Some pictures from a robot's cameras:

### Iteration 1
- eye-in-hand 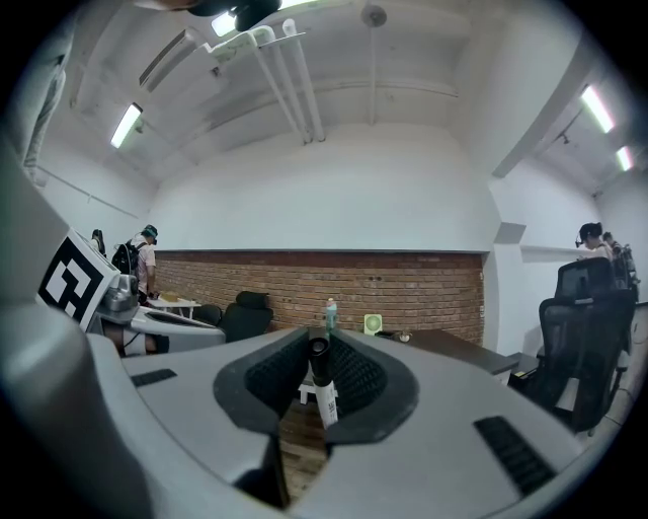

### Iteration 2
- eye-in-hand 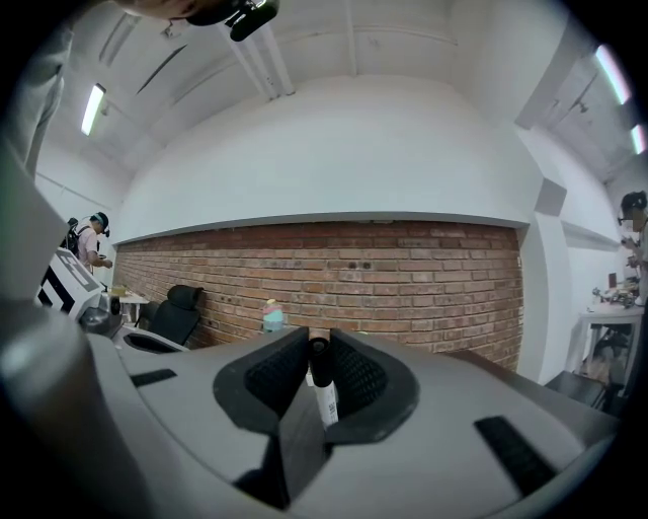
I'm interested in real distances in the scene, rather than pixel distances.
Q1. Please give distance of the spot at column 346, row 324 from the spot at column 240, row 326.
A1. 2.1 ft

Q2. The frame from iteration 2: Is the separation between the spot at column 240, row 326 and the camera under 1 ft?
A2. No

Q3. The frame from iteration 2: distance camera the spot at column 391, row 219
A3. 2.4 ft

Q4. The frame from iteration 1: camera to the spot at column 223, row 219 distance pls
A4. 5.3 ft

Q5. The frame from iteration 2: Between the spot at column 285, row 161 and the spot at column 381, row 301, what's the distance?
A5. 3.1 ft

